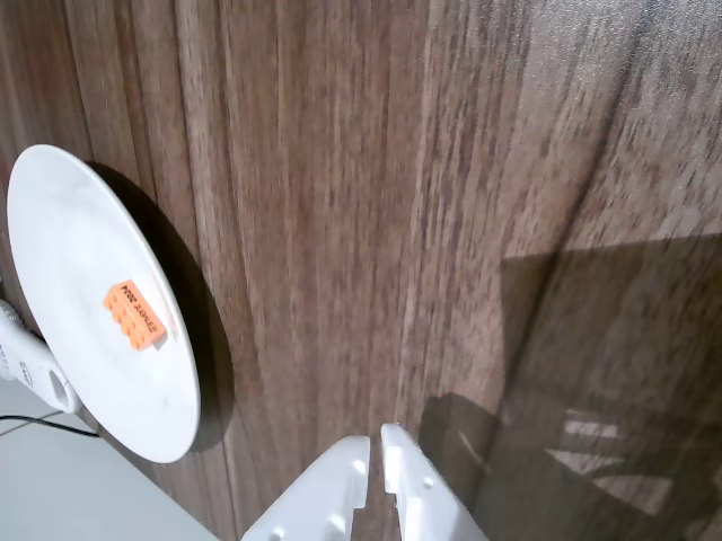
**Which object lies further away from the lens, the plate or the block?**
The plate

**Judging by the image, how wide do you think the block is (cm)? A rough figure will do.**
2 centimetres

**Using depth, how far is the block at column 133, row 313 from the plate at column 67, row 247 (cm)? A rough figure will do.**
10 centimetres

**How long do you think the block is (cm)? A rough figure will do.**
4 centimetres

